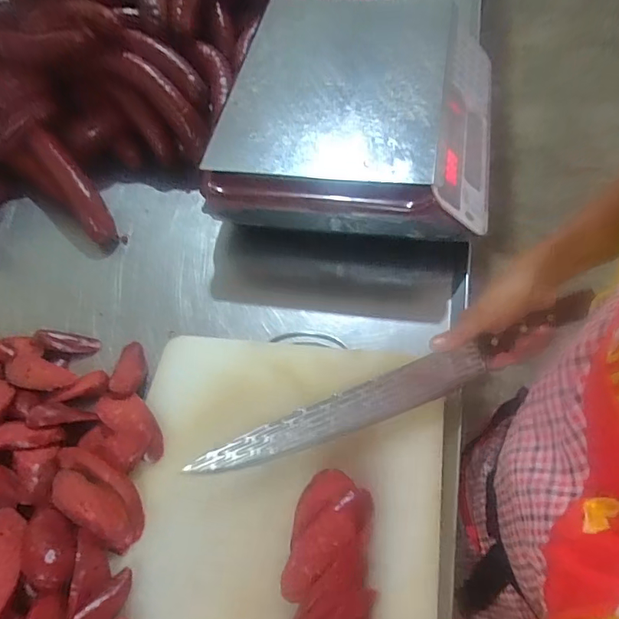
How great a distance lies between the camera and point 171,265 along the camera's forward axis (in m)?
0.599

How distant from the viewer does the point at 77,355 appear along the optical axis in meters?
0.533

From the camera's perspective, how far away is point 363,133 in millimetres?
515

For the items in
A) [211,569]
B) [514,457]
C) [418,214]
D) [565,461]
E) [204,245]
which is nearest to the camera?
[565,461]

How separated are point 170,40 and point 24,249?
36.4cm

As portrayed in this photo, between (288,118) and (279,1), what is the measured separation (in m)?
0.268

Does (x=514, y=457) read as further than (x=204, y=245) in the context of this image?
No

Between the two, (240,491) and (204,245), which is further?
(204,245)

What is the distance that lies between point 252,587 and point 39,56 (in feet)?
2.252

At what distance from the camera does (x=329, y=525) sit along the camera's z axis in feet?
1.154

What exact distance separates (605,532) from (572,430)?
0.055 m

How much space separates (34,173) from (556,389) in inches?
26.78

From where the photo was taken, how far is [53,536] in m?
0.363

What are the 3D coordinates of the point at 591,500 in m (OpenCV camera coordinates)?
(0.147, 0.100, 0.219)

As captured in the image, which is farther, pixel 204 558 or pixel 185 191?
pixel 185 191

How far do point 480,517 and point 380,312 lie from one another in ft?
1.039

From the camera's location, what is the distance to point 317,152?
510mm

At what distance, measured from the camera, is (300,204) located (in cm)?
54.0

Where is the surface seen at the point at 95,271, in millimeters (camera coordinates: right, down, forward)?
(-264, -43, 597)

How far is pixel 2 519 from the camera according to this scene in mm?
371

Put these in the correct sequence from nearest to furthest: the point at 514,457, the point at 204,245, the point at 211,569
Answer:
the point at 514,457
the point at 211,569
the point at 204,245

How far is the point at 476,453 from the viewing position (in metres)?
0.484

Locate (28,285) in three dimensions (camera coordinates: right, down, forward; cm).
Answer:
(-42.0, -3.1, 72.6)
